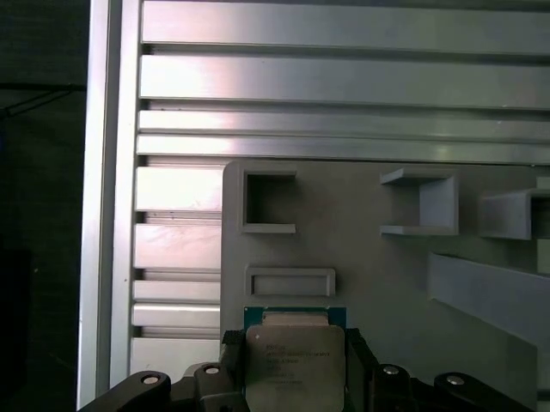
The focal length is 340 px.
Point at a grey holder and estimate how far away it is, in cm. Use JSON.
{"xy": [438, 184], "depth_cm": 20.6}
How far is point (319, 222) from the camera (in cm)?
23.1
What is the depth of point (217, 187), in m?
0.238
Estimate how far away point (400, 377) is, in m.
0.107
